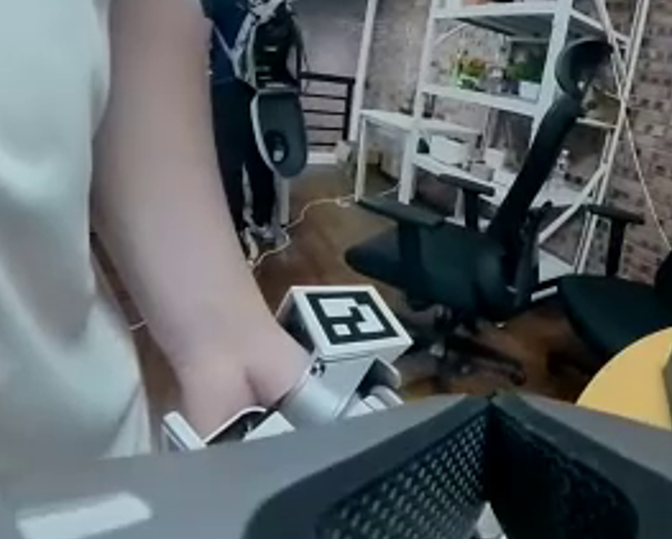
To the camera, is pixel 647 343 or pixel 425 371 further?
pixel 425 371

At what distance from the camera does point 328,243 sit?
2468 mm

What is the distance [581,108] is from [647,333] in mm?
693

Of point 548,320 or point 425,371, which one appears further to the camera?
point 548,320

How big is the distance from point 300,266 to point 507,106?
1.365 m

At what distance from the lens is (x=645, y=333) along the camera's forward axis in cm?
87.5

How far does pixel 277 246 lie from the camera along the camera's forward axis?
2378mm

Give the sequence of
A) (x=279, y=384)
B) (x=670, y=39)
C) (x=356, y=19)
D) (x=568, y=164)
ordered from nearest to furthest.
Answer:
1. (x=279, y=384)
2. (x=670, y=39)
3. (x=568, y=164)
4. (x=356, y=19)

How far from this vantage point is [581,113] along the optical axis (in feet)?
2.528

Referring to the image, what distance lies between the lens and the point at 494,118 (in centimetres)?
222.3

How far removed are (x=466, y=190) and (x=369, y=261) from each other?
511mm

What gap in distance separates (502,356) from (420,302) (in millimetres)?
530

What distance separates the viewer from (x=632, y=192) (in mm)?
1414

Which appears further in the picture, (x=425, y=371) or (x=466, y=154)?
(x=466, y=154)

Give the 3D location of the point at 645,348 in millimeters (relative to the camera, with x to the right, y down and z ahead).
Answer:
(409, 129, 418)

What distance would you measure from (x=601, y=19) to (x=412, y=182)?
4.984 feet

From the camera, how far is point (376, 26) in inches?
142.25

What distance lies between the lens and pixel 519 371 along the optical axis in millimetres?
1368

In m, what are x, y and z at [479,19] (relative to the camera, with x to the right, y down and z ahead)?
(0.628, -1.241, 1.572)

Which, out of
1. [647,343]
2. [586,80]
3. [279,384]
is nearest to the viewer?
[279,384]

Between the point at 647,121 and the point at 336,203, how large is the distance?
233.6 cm

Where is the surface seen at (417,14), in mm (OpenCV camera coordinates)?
(574, -2226, 2914)

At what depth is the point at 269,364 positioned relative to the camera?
0.226 metres
